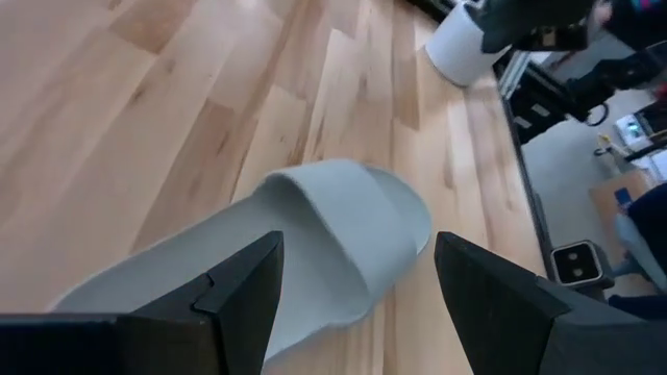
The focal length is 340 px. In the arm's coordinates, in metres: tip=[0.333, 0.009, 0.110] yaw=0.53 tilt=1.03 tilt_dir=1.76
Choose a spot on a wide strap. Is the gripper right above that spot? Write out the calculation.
Wide strap: at (362, 219)
Where the gripper would land: (250, 325)
Error right in the image: about 0.042 m
Error up in the image: about 0.054 m
Image right, in the arm's axes = (cos(yaw), sin(yaw)) = (cos(0.53), sin(0.53)) = (0.863, 0.506)
Image up, in the arm's axes = (-sin(yaw), cos(yaw)) = (-0.506, 0.863)
Move = error right * image right + error up * image up = 0.042 * (0.863, 0.506) + 0.054 * (-0.506, 0.863) = (0.009, 0.068) m
New position = tip + move = (0.333, 0.009) + (0.009, 0.068) = (0.342, 0.077) m
Distance to move = sqrt(0.009^2 + 0.068^2) = 0.069 m
Lined up (within 0.02 m)? 0.069 >= 0.02, so no
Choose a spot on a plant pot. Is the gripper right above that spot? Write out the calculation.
Plant pot: at (460, 60)
Where the gripper would land: (250, 325)
Error right in the image: about 0.235 m
Error up in the image: about 0.370 m
Image right, in the arm's axes = (cos(yaw), sin(yaw)) = (cos(0.53), sin(0.53)) = (0.863, 0.506)
Image up, in the arm's axes = (-sin(yaw), cos(yaw)) = (-0.506, 0.863)
Move = error right * image right + error up * image up = 0.235 * (0.863, 0.506) + 0.370 * (-0.506, 0.863) = (0.016, 0.438) m
New position = tip + move = (0.333, 0.009) + (0.016, 0.438) = (0.349, 0.447) m
Distance to move = sqrt(0.016^2 + 0.438^2) = 0.438 m
Lined up (within 0.02 m)? 0.438 >= 0.02, so no
